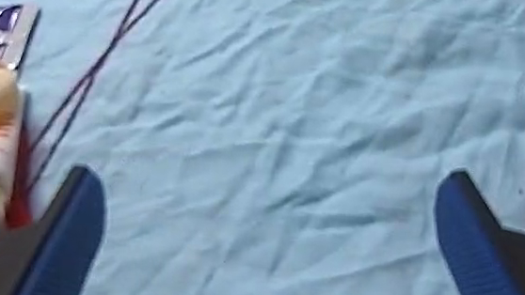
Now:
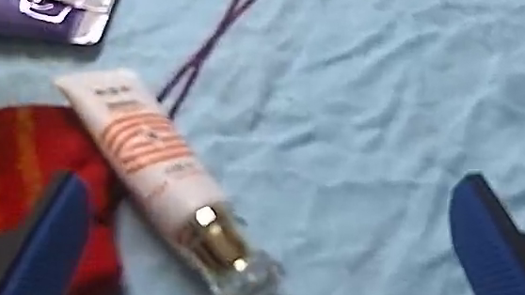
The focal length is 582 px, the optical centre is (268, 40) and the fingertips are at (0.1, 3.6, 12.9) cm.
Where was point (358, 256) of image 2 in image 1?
[215, 205]
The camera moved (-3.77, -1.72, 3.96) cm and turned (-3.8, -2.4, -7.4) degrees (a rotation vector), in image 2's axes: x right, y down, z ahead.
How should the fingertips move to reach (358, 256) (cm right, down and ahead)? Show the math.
In image 1: (215, 205)
Lens distortion: large, but it mostly cancels out here
With the camera's turn undone = (215, 205) rotated by (3.8, 2.4, 7.4) degrees = (222, 157)
Disparity in x = 222 - 358 = -136 px
Pixels from centre = 222 - 268 = -46 px
Depth = (focal length * move right - pixels from centre * move ahead) / disparity = (582 * (-3.77) - (-46) * 3.96) / (-136) = (-2194.14 - (-182.16)) / (-136) = -2011.98 / (-136) = 14.8 cm
Right of the camera ≈ 2.4 cm
Down from the camera ≈ 5.8 cm
Offset = (right, down, depth) - fingertips = (2.4, 5.8, 14.8) - (0.1, 3.6, 12.9) = (2.3, 2.2, 1.9) cm
Between the fingers? no
